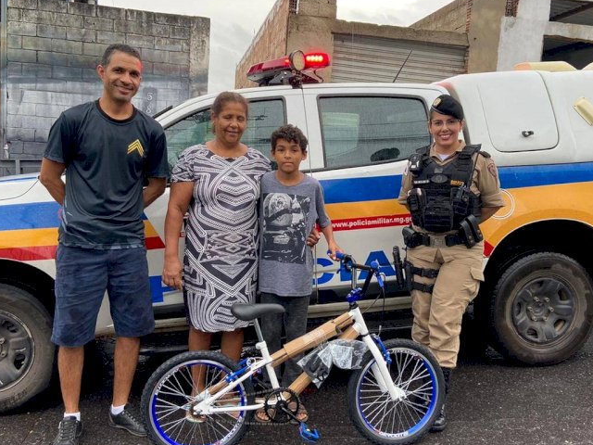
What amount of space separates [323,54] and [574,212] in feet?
6.35

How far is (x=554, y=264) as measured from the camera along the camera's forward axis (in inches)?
145

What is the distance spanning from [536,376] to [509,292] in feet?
1.98

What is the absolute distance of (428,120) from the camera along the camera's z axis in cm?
343

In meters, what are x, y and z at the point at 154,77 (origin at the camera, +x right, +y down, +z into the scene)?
(-2.20, -2.24, 8.60)

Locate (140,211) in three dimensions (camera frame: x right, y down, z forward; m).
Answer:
(-0.80, -0.05, 2.86)

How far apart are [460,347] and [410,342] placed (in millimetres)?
1657

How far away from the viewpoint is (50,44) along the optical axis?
8.22 m

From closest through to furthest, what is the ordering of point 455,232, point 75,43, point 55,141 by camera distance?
point 55,141 → point 455,232 → point 75,43

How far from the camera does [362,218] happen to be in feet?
11.2

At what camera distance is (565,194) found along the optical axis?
3.58 m

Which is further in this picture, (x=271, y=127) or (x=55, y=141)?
(x=271, y=127)

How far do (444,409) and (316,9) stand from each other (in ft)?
30.2

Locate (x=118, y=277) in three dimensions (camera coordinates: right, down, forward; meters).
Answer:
(-0.90, 0.28, 2.81)

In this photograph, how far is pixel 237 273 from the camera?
286cm

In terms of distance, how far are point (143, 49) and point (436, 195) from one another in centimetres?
690

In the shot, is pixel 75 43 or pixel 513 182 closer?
pixel 513 182

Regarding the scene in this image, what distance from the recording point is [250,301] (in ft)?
9.61

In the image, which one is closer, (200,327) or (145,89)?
(200,327)

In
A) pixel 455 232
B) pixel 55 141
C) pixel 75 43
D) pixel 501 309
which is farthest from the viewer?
pixel 75 43

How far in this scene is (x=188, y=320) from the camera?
116 inches

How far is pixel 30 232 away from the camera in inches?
120

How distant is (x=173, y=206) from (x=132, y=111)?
1.70 ft
